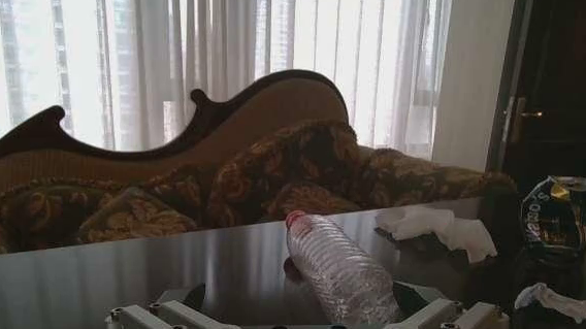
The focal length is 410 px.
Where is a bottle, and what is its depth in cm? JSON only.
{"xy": [352, 285], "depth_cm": 32.8}
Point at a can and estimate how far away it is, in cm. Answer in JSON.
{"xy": [562, 209], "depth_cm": 52.6}
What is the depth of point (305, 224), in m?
0.436
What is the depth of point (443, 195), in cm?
141.0
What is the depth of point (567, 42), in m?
2.071
